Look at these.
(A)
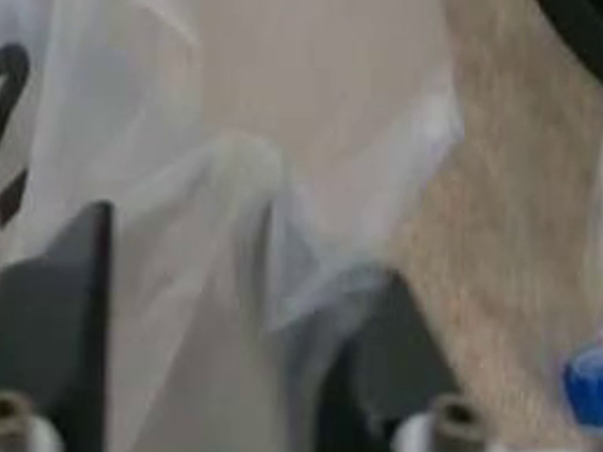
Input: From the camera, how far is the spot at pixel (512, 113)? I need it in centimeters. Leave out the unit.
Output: 73.3
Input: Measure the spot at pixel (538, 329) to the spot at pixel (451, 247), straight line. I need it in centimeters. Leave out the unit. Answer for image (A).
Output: 7.8
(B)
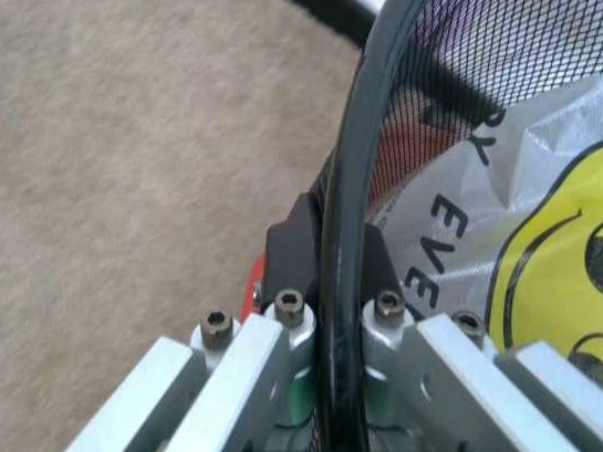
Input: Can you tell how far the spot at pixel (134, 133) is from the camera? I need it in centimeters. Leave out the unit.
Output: 34.8
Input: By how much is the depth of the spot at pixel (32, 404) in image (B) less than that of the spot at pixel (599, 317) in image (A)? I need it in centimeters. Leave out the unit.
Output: 35.1
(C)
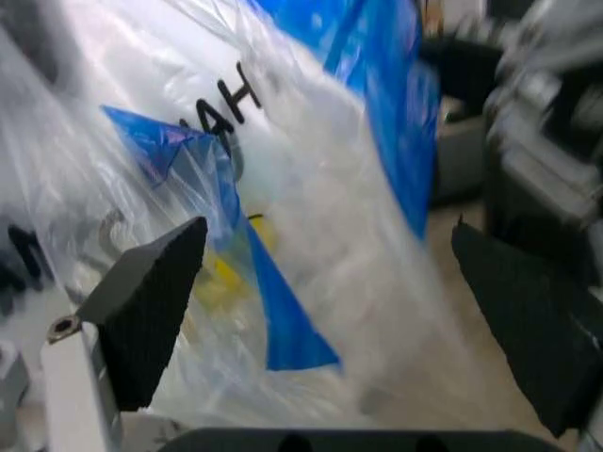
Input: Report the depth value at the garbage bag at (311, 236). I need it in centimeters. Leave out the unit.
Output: 29.8
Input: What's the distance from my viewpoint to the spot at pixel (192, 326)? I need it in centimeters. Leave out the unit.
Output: 26.1
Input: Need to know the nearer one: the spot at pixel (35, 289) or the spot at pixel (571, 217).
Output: spot at pixel (571, 217)
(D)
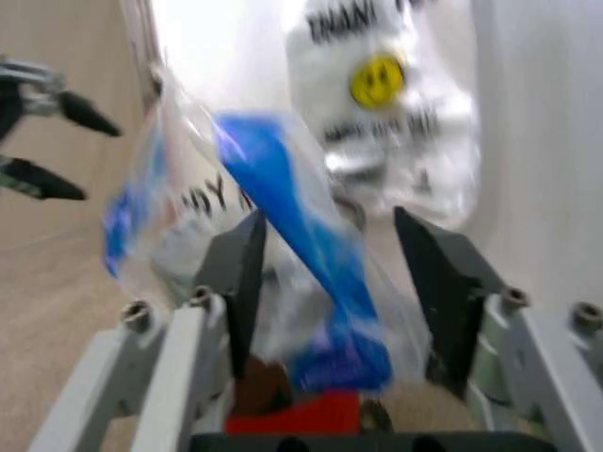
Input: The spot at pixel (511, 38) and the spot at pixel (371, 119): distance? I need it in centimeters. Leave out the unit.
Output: 20.3
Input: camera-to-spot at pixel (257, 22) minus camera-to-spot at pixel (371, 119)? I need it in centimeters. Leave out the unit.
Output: 15.9
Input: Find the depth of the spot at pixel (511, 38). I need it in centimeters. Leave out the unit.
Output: 39.7
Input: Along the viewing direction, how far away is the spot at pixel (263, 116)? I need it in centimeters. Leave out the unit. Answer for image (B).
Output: 41.6
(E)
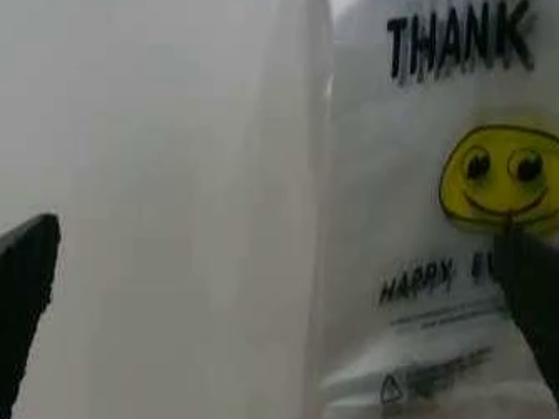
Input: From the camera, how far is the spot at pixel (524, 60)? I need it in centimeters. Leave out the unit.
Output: 42.0
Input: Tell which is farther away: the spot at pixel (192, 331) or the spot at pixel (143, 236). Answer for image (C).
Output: spot at pixel (192, 331)
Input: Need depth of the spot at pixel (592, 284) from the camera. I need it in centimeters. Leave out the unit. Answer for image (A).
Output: 64.0
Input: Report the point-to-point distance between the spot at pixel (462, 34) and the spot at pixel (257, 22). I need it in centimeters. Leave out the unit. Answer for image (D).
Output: 45.8
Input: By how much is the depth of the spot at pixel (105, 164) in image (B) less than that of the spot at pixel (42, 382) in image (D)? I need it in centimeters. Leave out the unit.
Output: 29.6
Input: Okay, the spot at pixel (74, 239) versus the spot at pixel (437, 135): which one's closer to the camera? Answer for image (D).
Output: spot at pixel (437, 135)
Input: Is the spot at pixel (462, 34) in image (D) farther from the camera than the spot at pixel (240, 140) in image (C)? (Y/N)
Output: Y
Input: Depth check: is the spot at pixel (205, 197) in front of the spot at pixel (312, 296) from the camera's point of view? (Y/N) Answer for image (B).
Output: N
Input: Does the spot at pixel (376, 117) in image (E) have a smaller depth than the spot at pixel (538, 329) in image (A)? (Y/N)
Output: Y
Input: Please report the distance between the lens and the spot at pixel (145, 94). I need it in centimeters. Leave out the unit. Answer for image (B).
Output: 35.9
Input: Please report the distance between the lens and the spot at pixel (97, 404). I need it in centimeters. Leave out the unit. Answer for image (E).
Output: 44.5
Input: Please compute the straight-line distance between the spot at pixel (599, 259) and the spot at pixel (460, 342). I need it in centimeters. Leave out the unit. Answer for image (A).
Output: 11.5
